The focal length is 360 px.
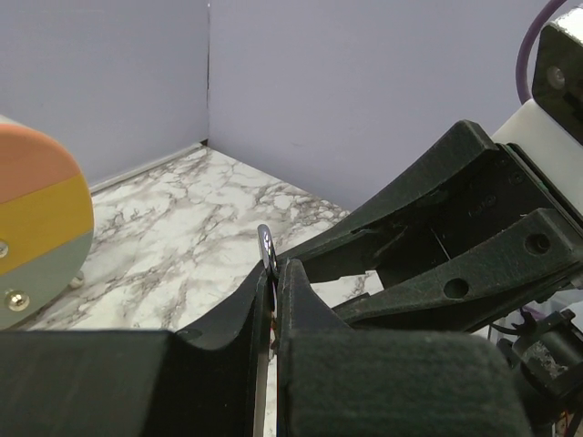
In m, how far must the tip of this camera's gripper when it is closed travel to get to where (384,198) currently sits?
0.063

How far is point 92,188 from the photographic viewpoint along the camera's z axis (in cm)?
68.2

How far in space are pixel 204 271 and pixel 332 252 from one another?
16.57 inches

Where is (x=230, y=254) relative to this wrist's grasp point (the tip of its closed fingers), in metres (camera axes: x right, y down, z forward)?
(-0.101, 0.033, 0.448)

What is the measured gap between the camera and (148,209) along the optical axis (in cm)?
65.7

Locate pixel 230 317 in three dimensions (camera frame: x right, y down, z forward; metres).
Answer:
(-0.015, 0.022, 0.085)

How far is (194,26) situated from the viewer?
74.9 centimetres

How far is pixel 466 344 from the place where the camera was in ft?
0.108

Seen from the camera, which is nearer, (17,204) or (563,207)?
(563,207)

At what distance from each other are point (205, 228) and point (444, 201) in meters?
0.522

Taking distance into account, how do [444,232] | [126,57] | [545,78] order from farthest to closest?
[126,57], [444,232], [545,78]

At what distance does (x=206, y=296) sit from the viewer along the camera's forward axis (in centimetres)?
52.0

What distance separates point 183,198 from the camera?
2.307 ft

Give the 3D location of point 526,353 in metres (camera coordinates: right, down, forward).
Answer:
(0.254, 0.143, 0.387)

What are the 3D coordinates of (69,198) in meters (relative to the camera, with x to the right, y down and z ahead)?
(-0.261, -0.028, 0.411)

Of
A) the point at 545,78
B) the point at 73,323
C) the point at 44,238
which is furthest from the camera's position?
the point at 73,323

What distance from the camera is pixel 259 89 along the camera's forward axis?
0.797 meters

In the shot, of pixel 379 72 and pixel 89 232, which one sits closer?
pixel 89 232

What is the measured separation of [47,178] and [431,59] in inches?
22.98

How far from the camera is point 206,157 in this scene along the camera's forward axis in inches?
33.36

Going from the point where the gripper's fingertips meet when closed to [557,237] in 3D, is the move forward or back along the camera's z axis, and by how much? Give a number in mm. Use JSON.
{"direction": "back", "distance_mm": 25}

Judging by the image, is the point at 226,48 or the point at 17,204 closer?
the point at 17,204

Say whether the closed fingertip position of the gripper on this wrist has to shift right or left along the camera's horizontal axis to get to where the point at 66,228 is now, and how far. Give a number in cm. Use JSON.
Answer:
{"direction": "left", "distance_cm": 26.5}

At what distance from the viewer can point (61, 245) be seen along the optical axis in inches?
16.71

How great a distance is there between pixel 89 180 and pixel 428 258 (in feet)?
2.281

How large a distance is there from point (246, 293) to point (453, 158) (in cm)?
11.2

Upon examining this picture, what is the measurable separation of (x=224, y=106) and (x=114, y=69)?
279 millimetres
